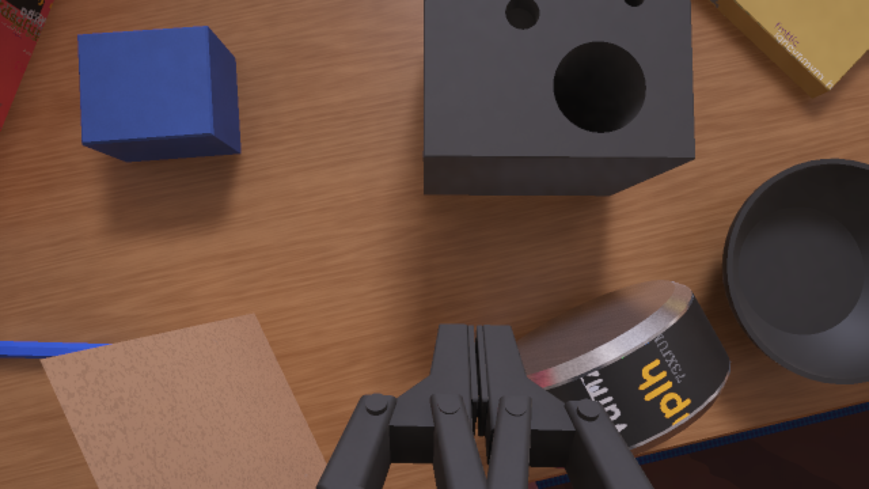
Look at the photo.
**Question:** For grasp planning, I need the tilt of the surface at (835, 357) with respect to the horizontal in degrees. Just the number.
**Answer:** 49

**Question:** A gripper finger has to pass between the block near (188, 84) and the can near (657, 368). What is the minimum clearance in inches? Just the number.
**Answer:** 6

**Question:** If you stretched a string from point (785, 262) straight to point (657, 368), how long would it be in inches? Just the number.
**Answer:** 5

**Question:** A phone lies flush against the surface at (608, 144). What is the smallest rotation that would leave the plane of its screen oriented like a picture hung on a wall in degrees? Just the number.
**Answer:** 90

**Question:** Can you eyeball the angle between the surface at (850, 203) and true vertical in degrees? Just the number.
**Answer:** 46

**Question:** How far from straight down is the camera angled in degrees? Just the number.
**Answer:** 4

